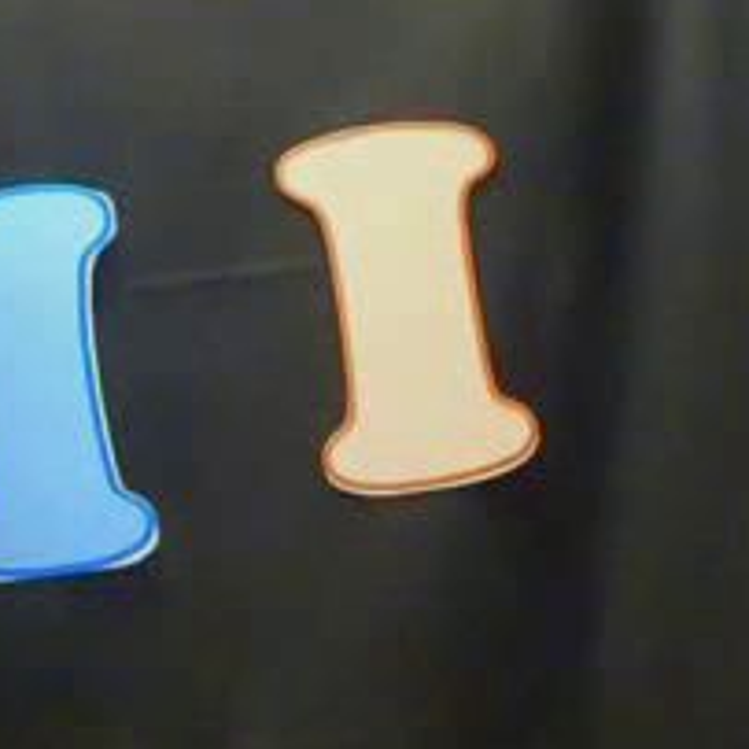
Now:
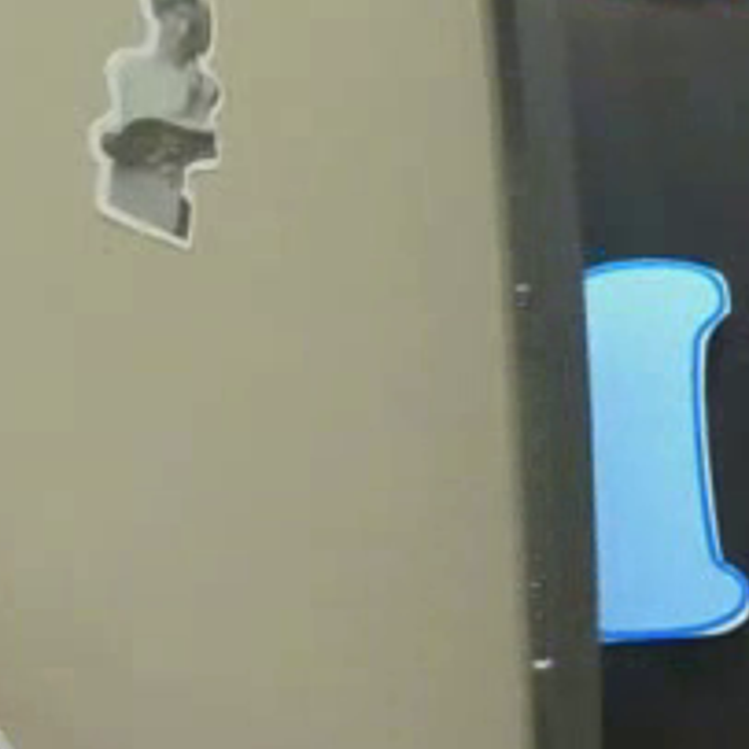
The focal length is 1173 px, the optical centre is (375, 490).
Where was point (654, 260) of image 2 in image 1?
[40, 185]
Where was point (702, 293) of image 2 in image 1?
[89, 216]
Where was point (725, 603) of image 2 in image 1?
[128, 533]
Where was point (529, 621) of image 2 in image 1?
out of view
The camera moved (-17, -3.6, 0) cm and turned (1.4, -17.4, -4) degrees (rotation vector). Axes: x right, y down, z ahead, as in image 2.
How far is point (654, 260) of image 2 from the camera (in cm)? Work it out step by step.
Same point in image 1: (40, 185)
Lens distortion: too large to triangulate
Depth by eye ≈ 78.1 cm
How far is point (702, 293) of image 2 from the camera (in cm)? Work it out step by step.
Same point in image 1: (89, 216)
Lens distortion: too large to triangulate
Depth by eye ≈ 77.7 cm
